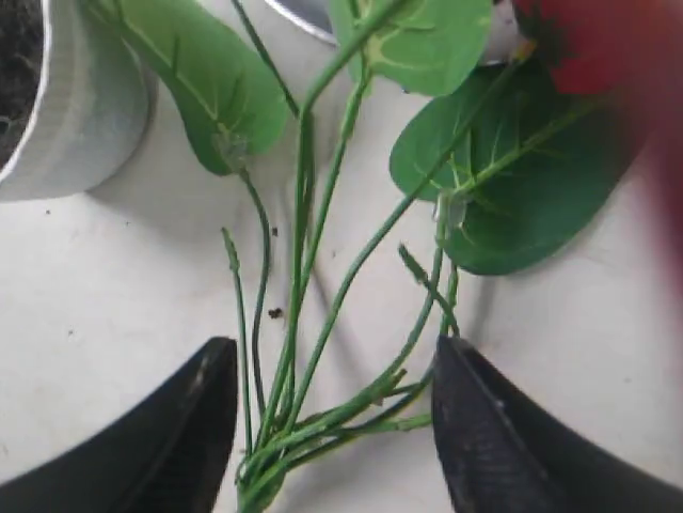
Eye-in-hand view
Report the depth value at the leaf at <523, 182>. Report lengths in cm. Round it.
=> 20
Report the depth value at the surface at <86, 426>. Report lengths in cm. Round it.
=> 27
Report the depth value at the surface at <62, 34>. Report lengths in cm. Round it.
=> 18
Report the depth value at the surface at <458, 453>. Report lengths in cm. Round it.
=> 10
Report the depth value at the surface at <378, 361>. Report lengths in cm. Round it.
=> 23
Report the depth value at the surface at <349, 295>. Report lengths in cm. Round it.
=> 23
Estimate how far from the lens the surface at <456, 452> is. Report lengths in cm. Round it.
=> 10
